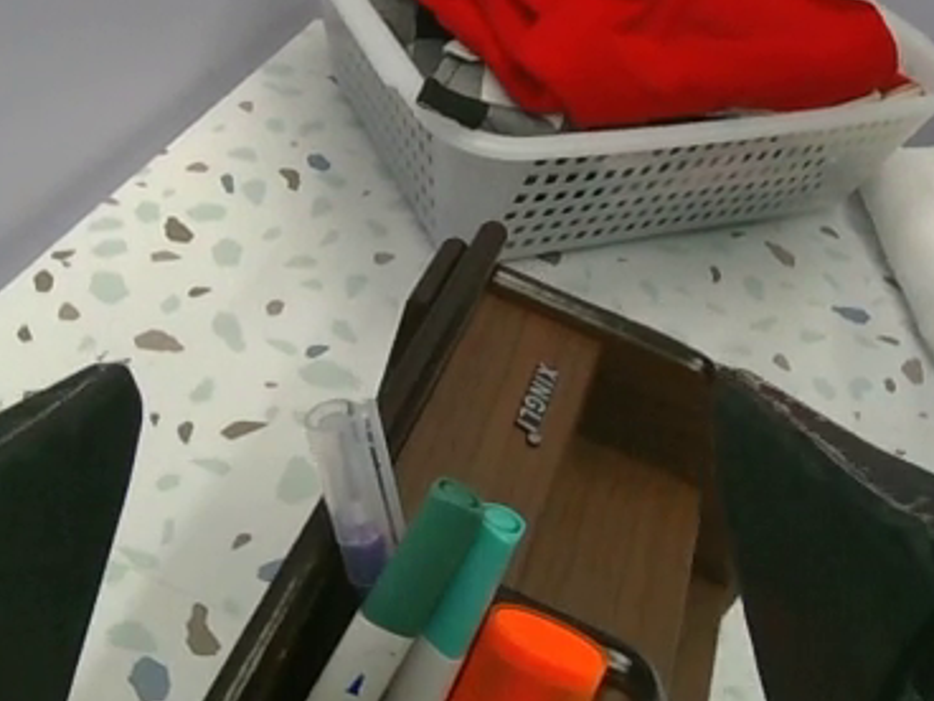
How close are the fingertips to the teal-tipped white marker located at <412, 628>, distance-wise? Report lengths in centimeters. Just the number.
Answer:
7.2
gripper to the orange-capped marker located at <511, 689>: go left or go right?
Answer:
right
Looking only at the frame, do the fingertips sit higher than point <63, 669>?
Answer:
yes
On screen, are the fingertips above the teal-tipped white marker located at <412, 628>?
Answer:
yes
